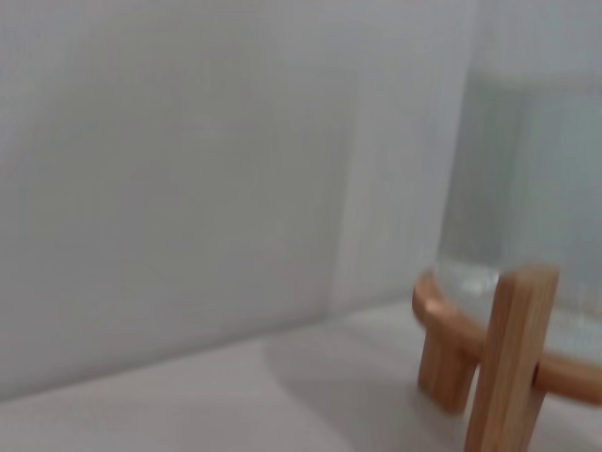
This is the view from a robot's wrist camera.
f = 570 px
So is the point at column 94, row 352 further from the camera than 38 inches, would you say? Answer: nope
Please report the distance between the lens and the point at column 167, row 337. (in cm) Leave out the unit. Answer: 42.2
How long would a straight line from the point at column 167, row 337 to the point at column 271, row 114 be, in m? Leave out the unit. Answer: 0.181
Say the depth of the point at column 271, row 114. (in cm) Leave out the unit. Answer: 42.1
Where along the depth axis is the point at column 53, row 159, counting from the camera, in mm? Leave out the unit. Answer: 334
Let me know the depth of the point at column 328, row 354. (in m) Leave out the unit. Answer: 0.433
